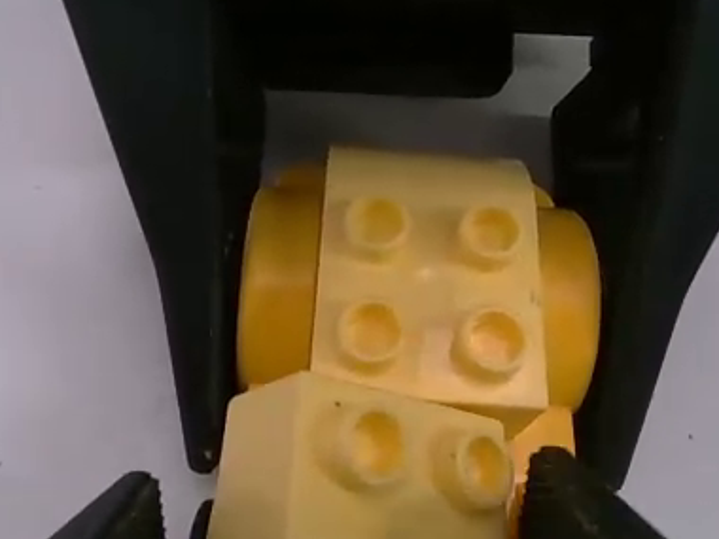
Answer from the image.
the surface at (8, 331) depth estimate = 13.9 cm
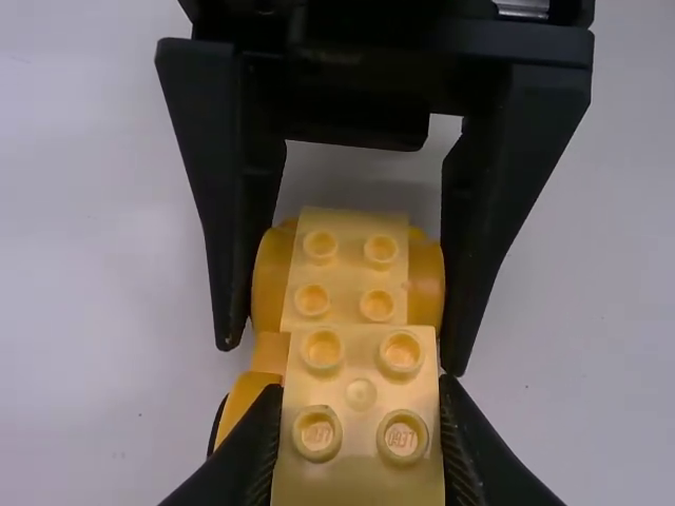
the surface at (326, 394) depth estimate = 8.5 cm
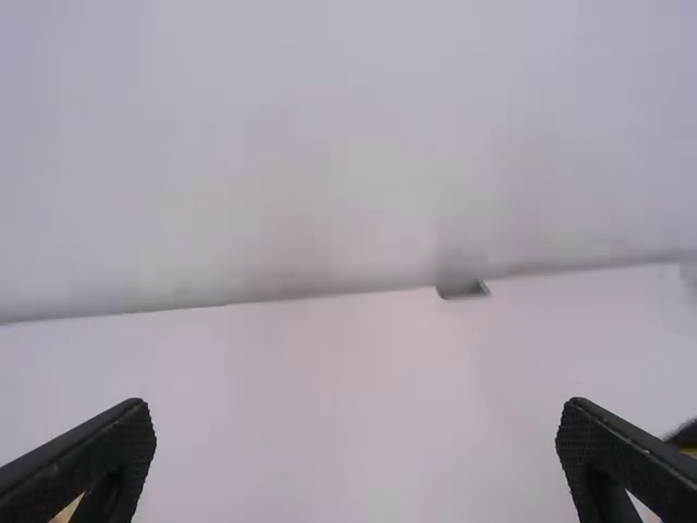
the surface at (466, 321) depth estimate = 50.6 cm
